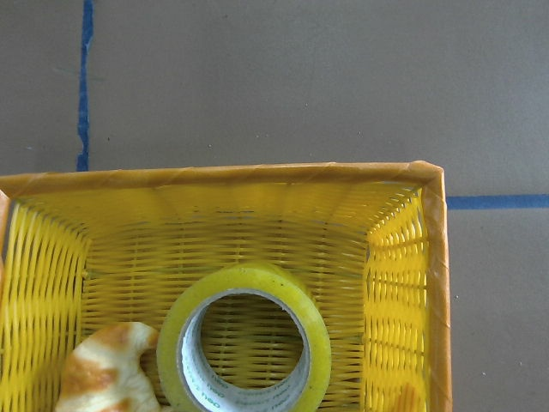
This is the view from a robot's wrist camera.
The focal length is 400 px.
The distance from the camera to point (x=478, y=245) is 29.7 centimeters.
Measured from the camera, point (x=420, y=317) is 24.2 centimeters away.
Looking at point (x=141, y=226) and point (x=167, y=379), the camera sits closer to point (x=167, y=379).
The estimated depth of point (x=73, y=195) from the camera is 25.4 centimeters.
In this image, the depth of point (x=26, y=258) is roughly 26.2 centimeters.
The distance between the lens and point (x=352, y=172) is 24.0 centimeters.
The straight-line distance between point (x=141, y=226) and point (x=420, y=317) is 20.6 centimeters.
